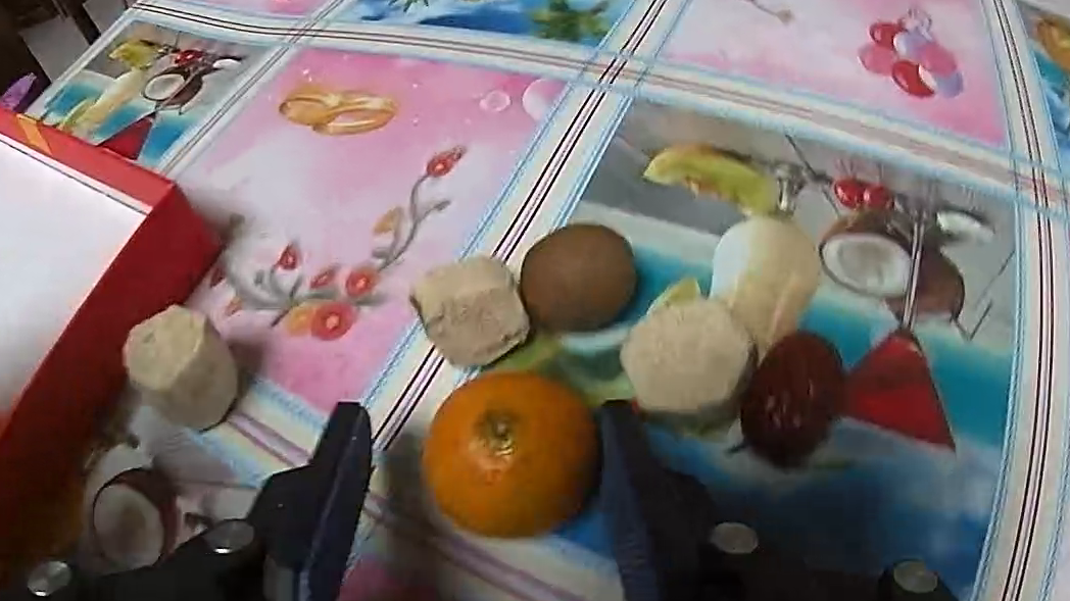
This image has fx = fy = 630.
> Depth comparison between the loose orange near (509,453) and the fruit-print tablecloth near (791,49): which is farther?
fruit-print tablecloth
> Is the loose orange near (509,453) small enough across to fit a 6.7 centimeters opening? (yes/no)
yes
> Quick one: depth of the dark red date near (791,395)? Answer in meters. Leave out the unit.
0.106
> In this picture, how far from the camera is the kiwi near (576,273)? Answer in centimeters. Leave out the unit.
13.1
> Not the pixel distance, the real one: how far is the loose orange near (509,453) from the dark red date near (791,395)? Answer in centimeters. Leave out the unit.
5.4
